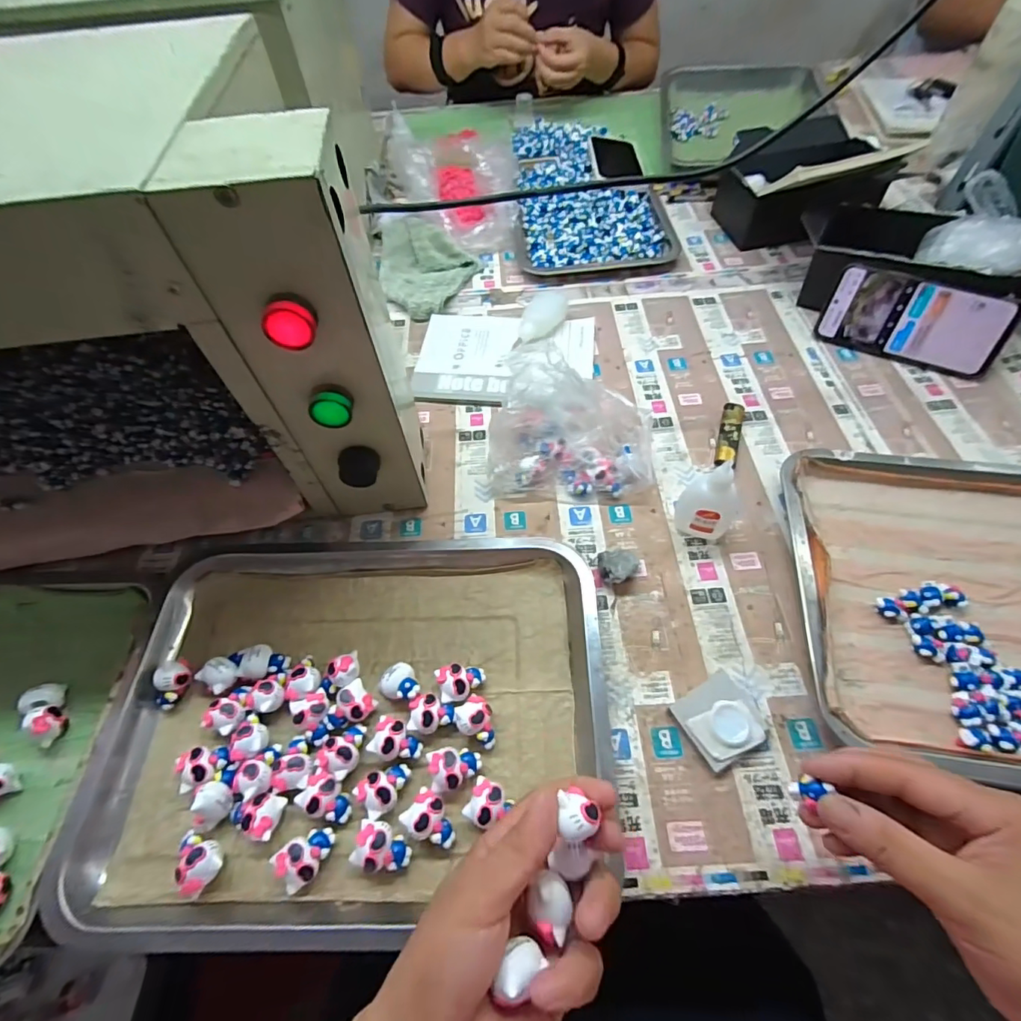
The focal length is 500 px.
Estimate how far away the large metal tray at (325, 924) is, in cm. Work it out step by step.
Endpoints: (89, 762), (615, 762)
True span ~ 37.9 cm
Span in the image = 615 - 89 = 526 px
Distance from the camera = focal length * true span / span in the image = 500 * 37.9 / 526 = 36.0 cm
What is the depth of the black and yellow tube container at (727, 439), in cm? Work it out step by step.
Endpoints: (732, 402), (720, 465)
True span ~ 6.3 cm
Span in the image = sqrt((732 - 720)**2 + (465 - 402)**2) = 64 px
Distance from the camera = focal length * true span / span in the image = 500 * 6.3 / 64 = 49.2 cm
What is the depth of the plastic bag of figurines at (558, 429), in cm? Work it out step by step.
Endpoints: (488, 428), (650, 428)
True span ~ 14.8 cm
Span in the image = 650 - 488 = 162 px
Distance from the camera = focal length * true span / span in the image = 500 * 14.8 / 162 = 45.7 cm
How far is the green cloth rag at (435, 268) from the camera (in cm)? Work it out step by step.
Endpoints: (420, 216), (420, 322)
True span ~ 13.9 cm
Span in the image = 322 - 216 = 106 px
Distance from the camera = focal length * true span / span in the image = 500 * 13.9 / 106 = 65.6 cm
